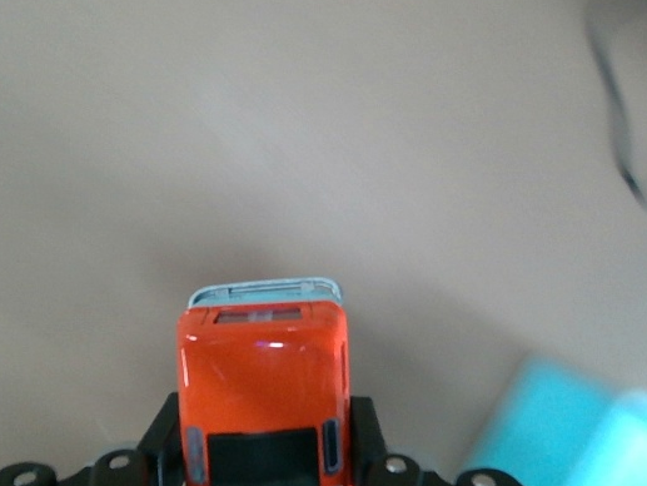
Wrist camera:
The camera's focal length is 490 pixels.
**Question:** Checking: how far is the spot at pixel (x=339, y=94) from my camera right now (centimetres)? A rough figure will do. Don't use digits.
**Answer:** thirty-one centimetres

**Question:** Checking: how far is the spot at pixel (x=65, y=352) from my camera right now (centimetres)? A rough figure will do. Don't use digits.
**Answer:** thirty-one centimetres

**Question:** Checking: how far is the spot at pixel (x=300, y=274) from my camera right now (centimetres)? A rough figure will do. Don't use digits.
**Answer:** thirty-two centimetres

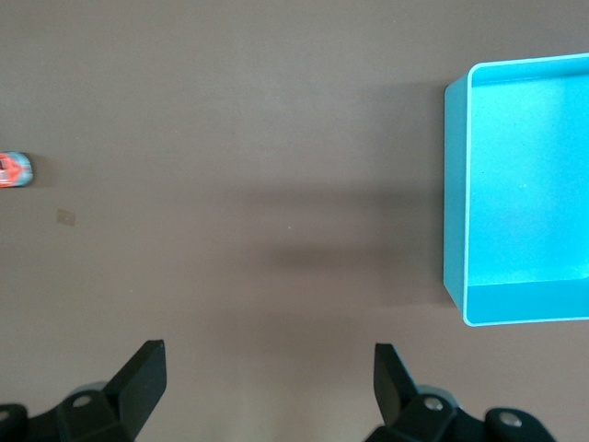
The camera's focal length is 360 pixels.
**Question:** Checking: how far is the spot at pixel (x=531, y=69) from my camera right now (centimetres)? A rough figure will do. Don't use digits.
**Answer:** forty-three centimetres

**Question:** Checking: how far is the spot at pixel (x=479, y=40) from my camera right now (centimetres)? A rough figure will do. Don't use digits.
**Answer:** forty-eight centimetres

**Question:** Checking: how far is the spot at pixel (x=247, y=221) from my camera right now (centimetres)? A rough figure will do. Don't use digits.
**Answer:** fifty-four centimetres

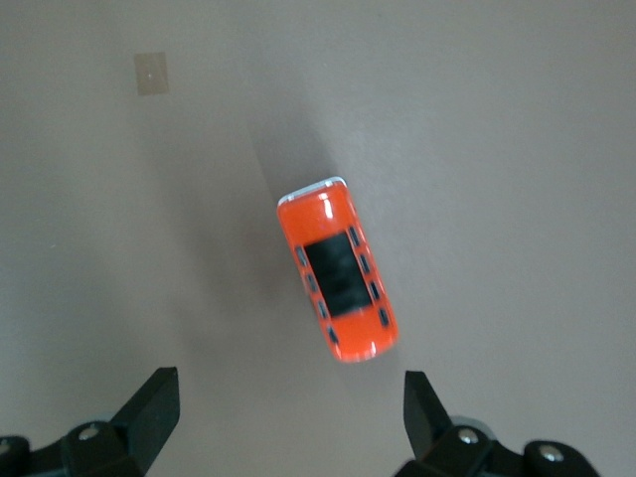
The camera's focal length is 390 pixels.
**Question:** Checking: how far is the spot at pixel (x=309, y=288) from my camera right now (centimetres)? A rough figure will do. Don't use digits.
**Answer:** twenty-four centimetres

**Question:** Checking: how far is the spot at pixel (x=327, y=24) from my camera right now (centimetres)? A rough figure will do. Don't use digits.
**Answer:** twenty-seven centimetres

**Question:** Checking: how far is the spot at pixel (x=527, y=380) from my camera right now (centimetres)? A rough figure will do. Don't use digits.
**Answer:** thirty centimetres

